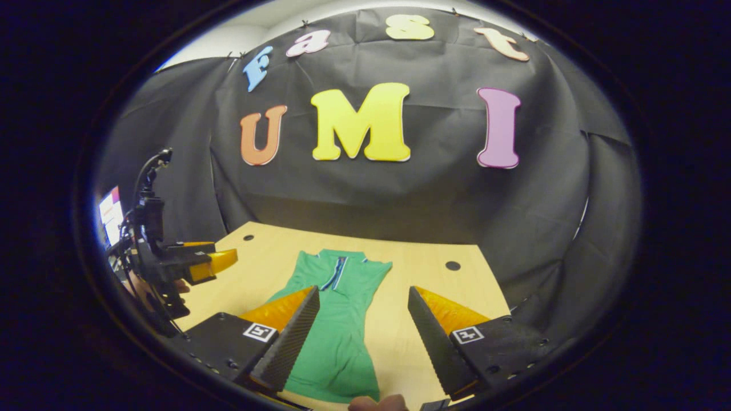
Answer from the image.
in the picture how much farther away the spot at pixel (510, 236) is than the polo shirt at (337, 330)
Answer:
That's about 8 inches.
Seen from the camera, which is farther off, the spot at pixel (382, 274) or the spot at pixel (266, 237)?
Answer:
The spot at pixel (266, 237) is more distant.
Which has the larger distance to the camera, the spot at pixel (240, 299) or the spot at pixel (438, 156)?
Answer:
The spot at pixel (438, 156), by depth.
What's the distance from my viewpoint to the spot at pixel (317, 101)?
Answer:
Roughly 21 inches from the viewpoint.
